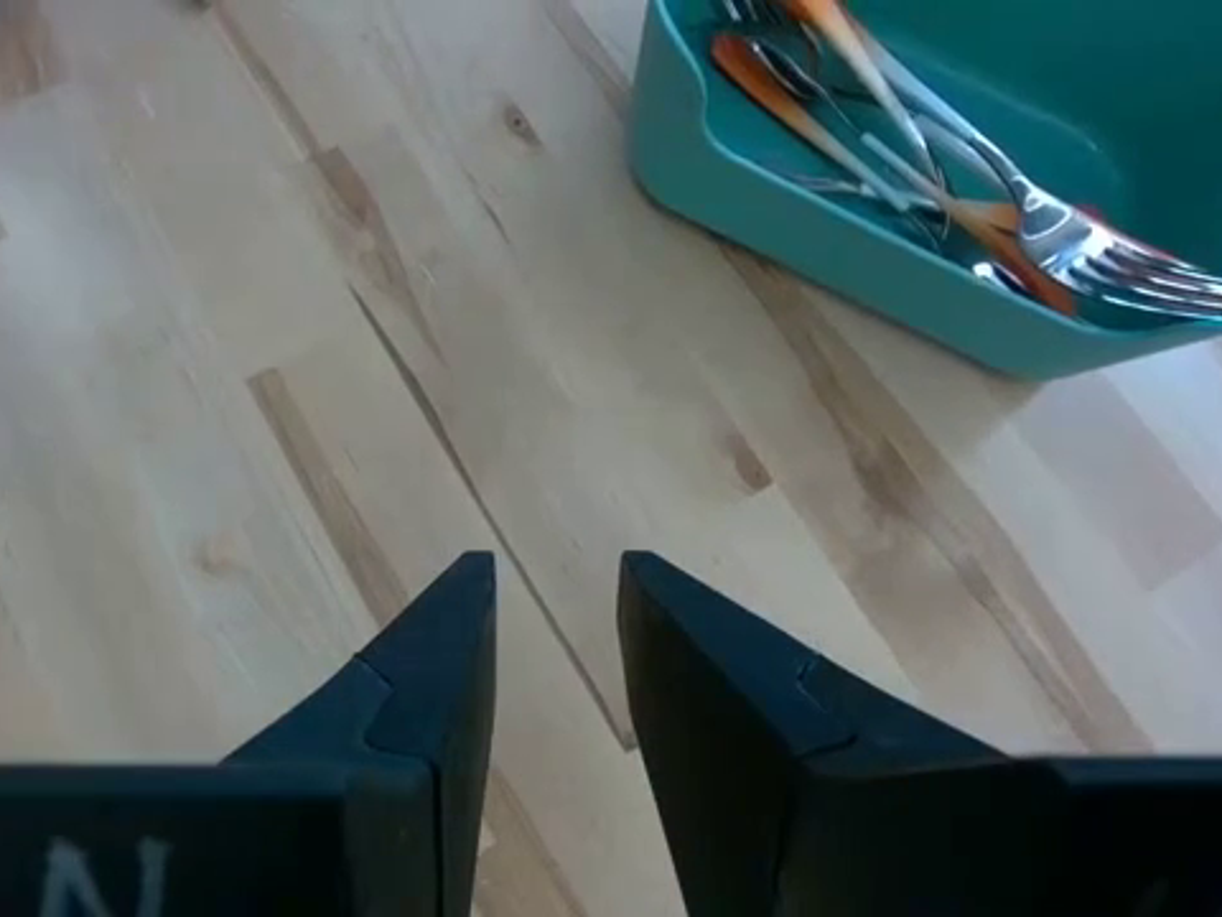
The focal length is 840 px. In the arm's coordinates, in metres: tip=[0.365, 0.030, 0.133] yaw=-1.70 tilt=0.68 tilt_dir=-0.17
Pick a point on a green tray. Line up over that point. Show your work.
Green tray: pixel (1144, 98)
Going straight down, the gripper lands at: (516, 673)
Offset right in the picture ≈ 0.226 m
Offset up in the picture ≈ 0.201 m
Picture right, in the arm's axes = (cos(yaw), sin(yaw)) = (cos(-1.70), sin(-1.70)) = (-0.129, -0.992)
Picture up, in the arm's axes = (-sin(yaw), cos(yaw)) = (0.992, -0.129)
Move = offset right × picture right + offset up × picture up = 0.226 × (-0.129, -0.992) + 0.201 × (0.992, -0.129) = (0.170, -0.250) m
Goal = tip + move = (0.365, 0.030) + (0.170, -0.250) = (0.535, -0.220) m
Length of the move = √(0.170² + (-0.250)²) = 0.302 m
Lined up already (within 0.02 m)? 0.302 ≥ 0.02, so no
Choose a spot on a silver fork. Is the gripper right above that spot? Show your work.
Silver fork: pixel (1098, 263)
Going straight down, the gripper lands at: (516, 673)
Offset right in the picture ≈ 0.171 m
Offset up in the picture ≈ 0.115 m
Picture right, in the arm's axes = (cos(yaw), sin(yaw)) = (cos(-1.70), sin(-1.70)) = (-0.129, -0.992)
Picture up, in the arm's axes = (-sin(yaw), cos(yaw)) = (0.992, -0.129)
Move = offset right × picture right + offset up × picture up = 0.171 × (-0.129, -0.992) + 0.115 × (0.992, -0.129) = (0.092, -0.184) m
Goal = tip + move = (0.365, 0.030) + (0.092, -0.184) = (0.457, -0.154) m
Length of the move = √(0.092² + (-0.184)²) = 0.206 m
Lined up (within 0.02 m)? 0.206 ≥ 0.02, so no
